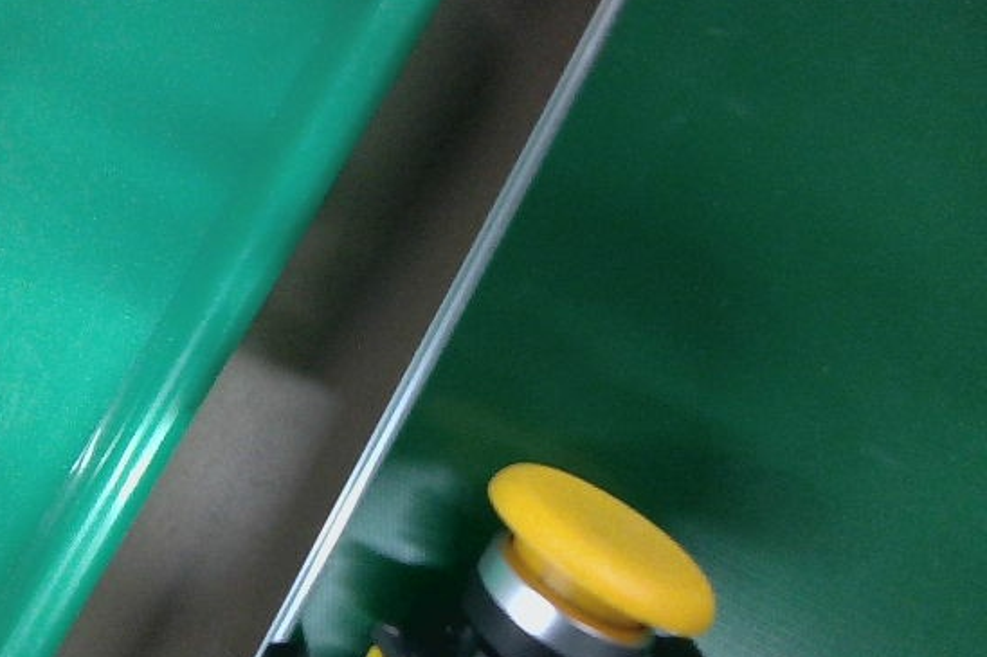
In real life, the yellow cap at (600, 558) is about 0.04 metres long.
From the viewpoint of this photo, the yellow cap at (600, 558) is 0.13 metres away.
